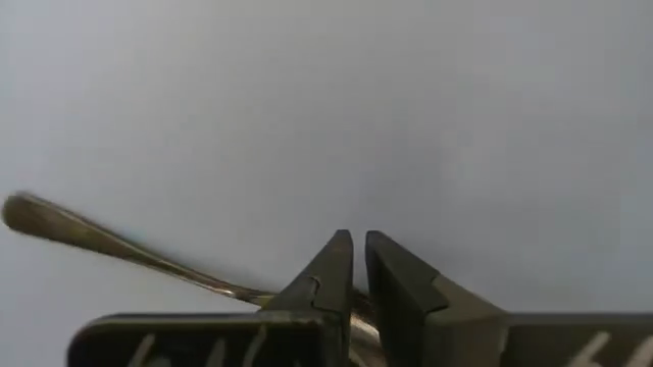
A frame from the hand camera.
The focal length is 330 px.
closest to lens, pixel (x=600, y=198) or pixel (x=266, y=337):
Pixel (x=266, y=337).
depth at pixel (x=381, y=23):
101 millimetres.
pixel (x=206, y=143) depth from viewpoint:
117 millimetres.
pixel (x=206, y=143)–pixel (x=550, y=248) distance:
125 millimetres.
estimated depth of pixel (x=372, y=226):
117 millimetres.
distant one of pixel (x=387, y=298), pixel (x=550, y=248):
Pixel (x=550, y=248).
